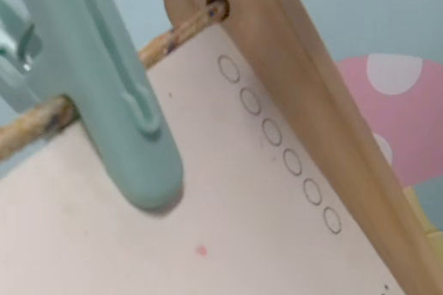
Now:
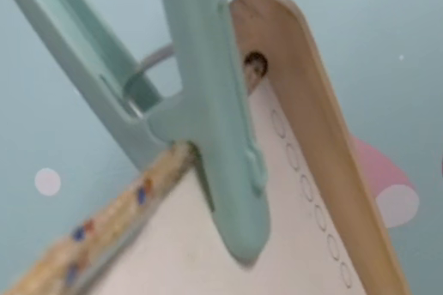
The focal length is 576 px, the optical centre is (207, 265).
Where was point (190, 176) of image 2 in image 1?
[72, 129]
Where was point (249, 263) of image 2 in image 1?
[161, 212]
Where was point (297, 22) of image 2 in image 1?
out of view
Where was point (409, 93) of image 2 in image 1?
out of view
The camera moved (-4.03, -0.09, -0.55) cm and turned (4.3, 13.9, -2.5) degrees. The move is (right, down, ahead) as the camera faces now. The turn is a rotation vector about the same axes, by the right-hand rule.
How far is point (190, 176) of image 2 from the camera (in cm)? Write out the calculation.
In image 1: (72, 129)
Lens distortion: small, but non-square pixels can throw off triangulation
Depth by eye ≈ 9.4 cm
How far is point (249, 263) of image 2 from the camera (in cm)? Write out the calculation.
In image 1: (161, 212)
Lens distortion: small
Without the rotation = (161, 212) rotated by (-4.3, -13.9, 2.5) degrees = (17, 249)
Disparity in x = 17 − 249 = -232 px
Pixels from centre = 17 − 207 = -190 px
Depth = (focal length × move right − pixels from centre × move ahead) / disparity = (576 × (-4.03) − (-190) × (-0.55)) / (-232) = (-2321.28 − 104.5) / (-232) = -2425.78 / (-232) = 10.5 cm
